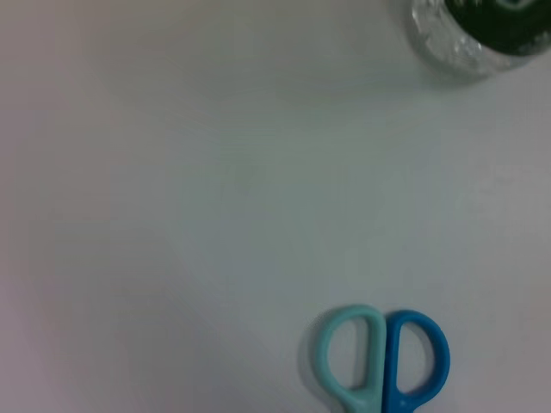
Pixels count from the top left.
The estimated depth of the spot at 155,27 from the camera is 0.20 m.
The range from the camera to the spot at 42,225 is 0.18 m.
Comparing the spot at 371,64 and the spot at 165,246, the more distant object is the spot at 371,64.
